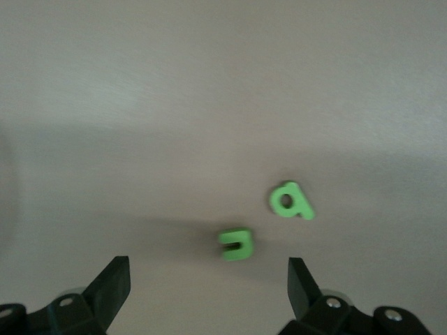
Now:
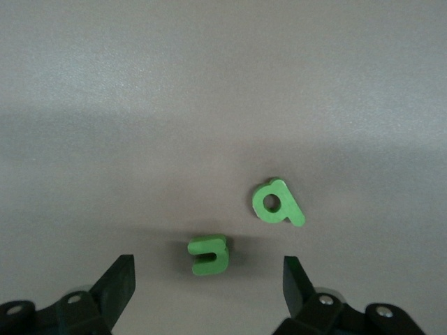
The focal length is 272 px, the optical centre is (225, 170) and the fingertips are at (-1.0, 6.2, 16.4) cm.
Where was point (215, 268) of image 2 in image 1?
[241, 255]
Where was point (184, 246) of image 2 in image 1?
[213, 236]
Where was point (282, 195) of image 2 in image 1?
[295, 195]
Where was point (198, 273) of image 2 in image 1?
[227, 259]
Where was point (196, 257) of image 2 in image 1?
[224, 246]
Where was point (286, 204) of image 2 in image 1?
[298, 202]
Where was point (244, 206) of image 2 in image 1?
[262, 204]
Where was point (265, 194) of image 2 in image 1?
[280, 194]
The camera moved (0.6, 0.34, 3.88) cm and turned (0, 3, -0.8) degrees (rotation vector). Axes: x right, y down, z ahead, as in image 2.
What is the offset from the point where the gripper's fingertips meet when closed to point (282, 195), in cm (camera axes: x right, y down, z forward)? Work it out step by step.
Match in image 1: (295, 195)
Lens distortion: small
With the camera's turn undone = (295, 195) rotated by (0, -3, 0.8) degrees = (280, 196)
Shift in x = 280 − 282 = -2 px, too small to triangulate
Depth by eye ≈ 16.0 cm
Right of the camera = (x − centre x) × depth ÷ focal length = (282 − 225) × 16.0 ÷ 272 = 3.4 cm
Down from the camera = (y − centre y) × depth ÷ focal length = (195 − 170) × 16.0 ÷ 272 = 1.5 cm
Offset = (right, down, depth) − fingertips = (3.4, 1.5, 16.0) − (-1.0, 6.2, 16.4) = (4.4, -4.7, -0.4) cm
Between the fingers? no
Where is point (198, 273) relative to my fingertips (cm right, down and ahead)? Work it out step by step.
Match in image 1: (227, 259)
Lens distortion: small, but the shift is too small to rely on once the turn is undone
Depth by eye ≈ 17.1 cm
Right of the camera = (x − centre x) × depth ÷ focal length = (198 − 225) × 17.1 ÷ 272 = -1.7 cm
Down from the camera = (y − centre y) × depth ÷ focal length = (273 − 170) × 17.1 ÷ 272 = 6.5 cm
Offset = (right, down, depth) − fingertips = (-1.7, 6.5, 17.1) − (-1.0, 6.2, 16.4) = (-0.7, 0.3, 0.7) cm
Between the fingers? maybe
